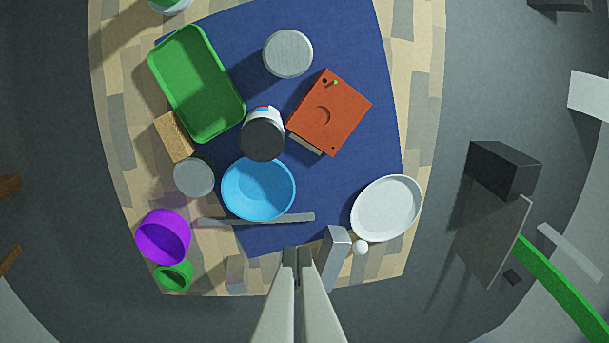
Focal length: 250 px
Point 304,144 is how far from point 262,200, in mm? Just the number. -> 149
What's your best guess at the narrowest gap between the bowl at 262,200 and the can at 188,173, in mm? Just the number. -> 14
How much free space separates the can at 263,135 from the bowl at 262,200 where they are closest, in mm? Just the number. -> 20
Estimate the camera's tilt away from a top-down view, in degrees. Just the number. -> 25
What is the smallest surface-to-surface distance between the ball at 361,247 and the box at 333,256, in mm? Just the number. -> 33
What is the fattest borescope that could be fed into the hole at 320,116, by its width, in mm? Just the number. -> 37
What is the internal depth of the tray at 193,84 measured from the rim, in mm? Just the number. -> 22
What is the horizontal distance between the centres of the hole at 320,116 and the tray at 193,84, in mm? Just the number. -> 228
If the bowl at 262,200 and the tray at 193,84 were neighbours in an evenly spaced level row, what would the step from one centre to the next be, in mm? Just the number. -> 227
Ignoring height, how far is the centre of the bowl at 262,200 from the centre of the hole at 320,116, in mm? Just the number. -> 180
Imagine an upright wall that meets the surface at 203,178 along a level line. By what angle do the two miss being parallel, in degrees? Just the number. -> 90
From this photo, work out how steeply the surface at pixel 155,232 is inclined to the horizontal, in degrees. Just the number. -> 0
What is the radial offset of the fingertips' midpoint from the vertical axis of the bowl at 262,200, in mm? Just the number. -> 109
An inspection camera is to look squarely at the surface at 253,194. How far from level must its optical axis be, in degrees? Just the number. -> 89
